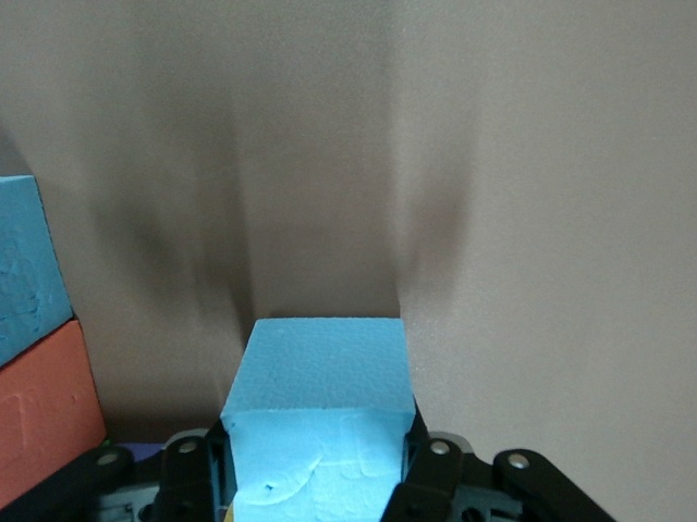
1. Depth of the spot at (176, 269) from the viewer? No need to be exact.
Looks like 17 cm.
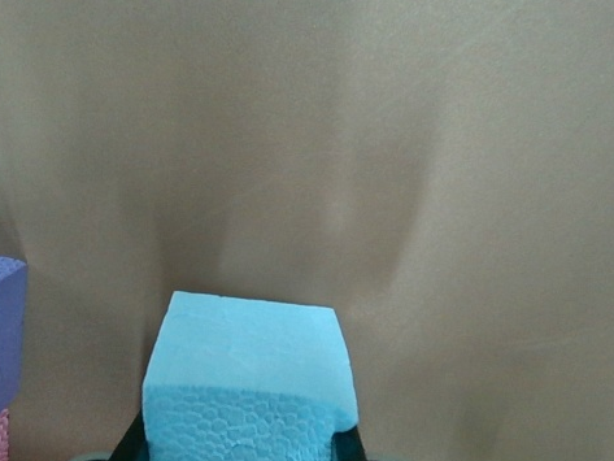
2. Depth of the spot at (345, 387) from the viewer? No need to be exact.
Looks like 14 cm.
